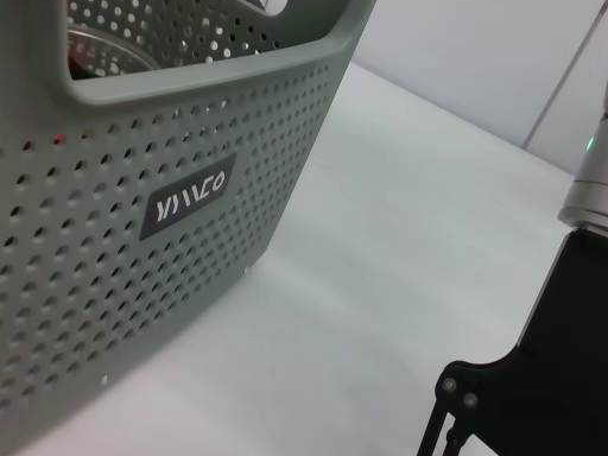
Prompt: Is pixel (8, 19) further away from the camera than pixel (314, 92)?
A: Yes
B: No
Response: B: No

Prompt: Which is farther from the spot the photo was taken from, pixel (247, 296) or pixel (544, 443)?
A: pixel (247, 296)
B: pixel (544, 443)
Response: A: pixel (247, 296)

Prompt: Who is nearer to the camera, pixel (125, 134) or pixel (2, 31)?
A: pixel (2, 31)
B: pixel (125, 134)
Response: A: pixel (2, 31)

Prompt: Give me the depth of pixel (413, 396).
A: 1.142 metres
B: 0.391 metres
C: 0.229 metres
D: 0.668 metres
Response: B: 0.391 metres

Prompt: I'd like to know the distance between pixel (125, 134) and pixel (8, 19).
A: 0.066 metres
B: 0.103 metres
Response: A: 0.066 metres

